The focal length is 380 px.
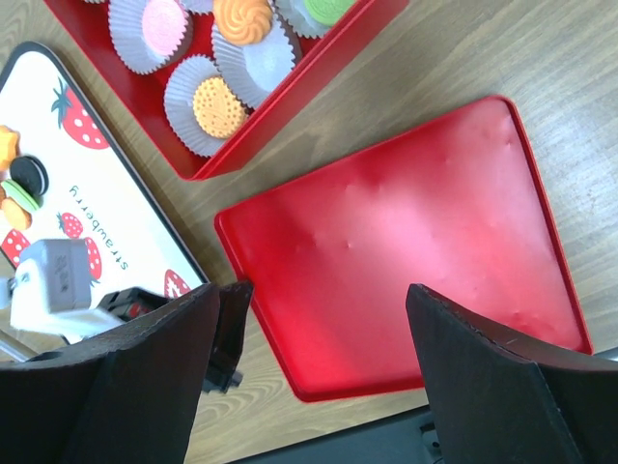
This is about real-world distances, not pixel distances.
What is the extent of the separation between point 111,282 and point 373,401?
0.340 meters

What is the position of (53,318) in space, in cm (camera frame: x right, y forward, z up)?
(-15.4, 22.1, -4.9)

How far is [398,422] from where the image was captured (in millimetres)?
384

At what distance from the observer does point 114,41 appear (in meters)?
0.321

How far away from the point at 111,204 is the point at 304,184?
24.3 centimetres

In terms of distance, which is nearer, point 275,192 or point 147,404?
point 147,404

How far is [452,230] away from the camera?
0.306 m

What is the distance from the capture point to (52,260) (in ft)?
0.737

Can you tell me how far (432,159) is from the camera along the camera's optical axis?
0.949ft

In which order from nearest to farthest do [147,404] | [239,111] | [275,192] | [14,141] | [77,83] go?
[147,404] < [239,111] < [275,192] < [77,83] < [14,141]

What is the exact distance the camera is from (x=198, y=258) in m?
0.407

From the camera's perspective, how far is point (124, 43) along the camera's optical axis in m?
0.321

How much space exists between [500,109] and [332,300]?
0.214 metres

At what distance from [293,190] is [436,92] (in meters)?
0.142

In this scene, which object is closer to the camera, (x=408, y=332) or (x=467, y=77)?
(x=467, y=77)

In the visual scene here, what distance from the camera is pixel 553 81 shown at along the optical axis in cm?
25.1

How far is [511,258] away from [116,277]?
1.411ft

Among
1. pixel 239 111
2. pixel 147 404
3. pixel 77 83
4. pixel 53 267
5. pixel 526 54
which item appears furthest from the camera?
pixel 77 83

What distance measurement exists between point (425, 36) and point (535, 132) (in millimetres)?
103

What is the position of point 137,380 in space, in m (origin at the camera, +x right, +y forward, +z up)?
(-0.039, 0.083, -0.032)

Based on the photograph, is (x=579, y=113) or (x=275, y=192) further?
(x=275, y=192)

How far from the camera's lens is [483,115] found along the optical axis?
0.878ft

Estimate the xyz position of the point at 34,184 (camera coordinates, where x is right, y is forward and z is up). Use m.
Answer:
(-0.335, 0.449, 0.062)
